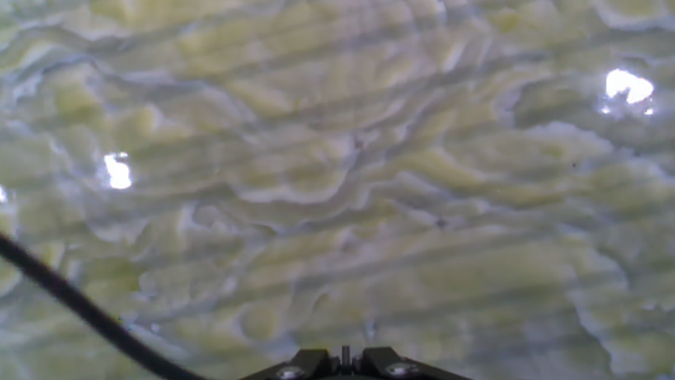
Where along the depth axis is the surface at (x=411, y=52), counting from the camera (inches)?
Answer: It's roughly 15.5 in from the lens.
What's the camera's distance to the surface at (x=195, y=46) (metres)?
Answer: Somewhere near 0.414 m.
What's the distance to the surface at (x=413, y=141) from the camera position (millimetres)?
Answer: 399 mm, roughly.
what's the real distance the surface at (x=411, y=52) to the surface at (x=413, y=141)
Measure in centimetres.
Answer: Estimated: 6.1 cm.
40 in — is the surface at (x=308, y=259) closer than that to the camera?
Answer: yes
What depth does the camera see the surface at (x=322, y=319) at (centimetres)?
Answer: It's 42.0 cm away.
